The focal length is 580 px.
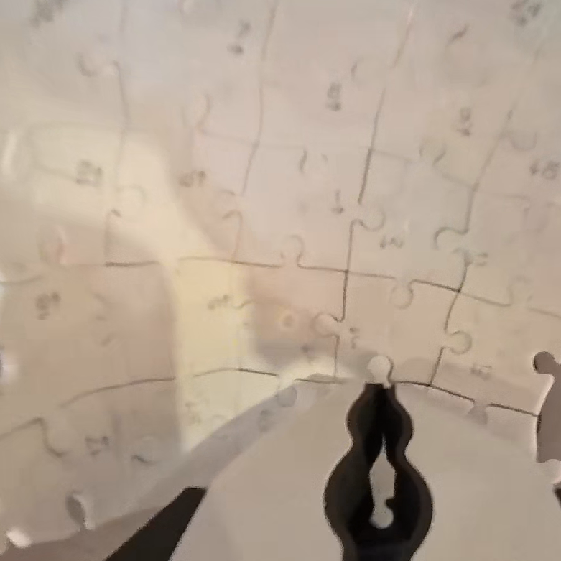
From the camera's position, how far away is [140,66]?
0.105m

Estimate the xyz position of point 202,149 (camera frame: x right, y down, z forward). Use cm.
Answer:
(-1.3, -2.1, 12.1)

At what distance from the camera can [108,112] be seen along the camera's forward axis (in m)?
0.106

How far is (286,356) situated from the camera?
143 millimetres

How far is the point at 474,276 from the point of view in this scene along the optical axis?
13.6cm

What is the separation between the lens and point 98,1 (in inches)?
3.69

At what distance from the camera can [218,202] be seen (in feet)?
0.422

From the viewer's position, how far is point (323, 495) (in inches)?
3.43

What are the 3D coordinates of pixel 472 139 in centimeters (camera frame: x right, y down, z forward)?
(4.0, -2.7, 12.4)

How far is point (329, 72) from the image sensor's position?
118 millimetres

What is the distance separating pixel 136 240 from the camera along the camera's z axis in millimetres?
119
